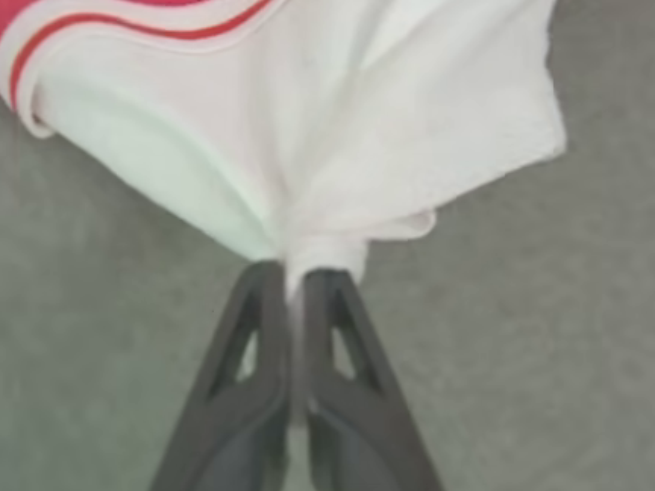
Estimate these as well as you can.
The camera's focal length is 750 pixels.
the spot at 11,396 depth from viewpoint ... 19 centimeters
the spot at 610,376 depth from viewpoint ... 20 centimeters
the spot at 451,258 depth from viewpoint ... 20 centimeters
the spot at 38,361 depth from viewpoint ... 19 centimeters
